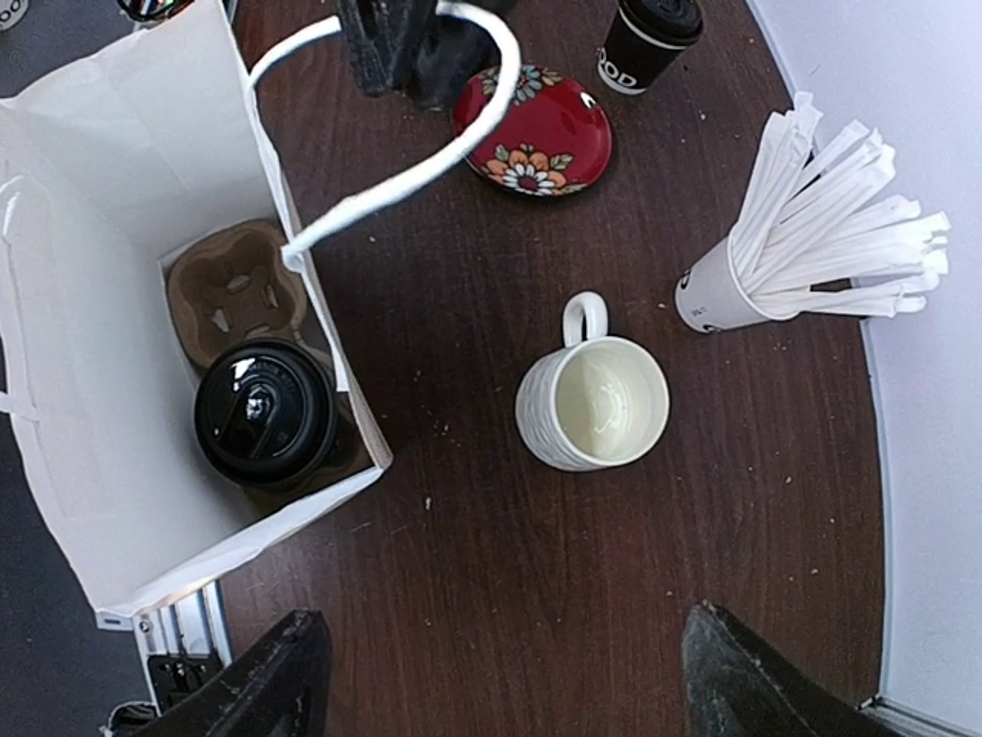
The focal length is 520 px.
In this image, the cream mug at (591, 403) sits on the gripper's right.
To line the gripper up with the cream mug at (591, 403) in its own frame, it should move 8 centimetres right and 12 centimetres down.
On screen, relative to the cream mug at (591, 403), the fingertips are lower.
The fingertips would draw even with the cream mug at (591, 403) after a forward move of 32 centimetres.
